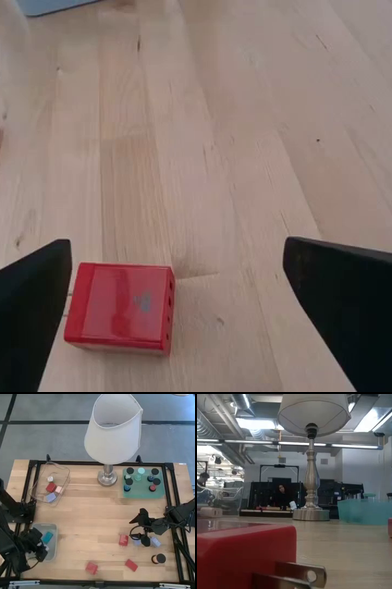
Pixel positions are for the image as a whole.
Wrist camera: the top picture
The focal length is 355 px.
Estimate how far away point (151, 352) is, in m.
0.190
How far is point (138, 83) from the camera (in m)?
0.333
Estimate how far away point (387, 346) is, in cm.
6.8
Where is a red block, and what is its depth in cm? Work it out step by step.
Location: (119, 307)
Opposite edges: (116, 349), (124, 263)
Size in the image = sqrt((124 - 116)^2 + (349 - 263)^2) = 86 px
Actual size: about 4.6 cm
Distance = focal length * actual size / size in the image = 355 * 4.6 / 86 = 19.0 cm
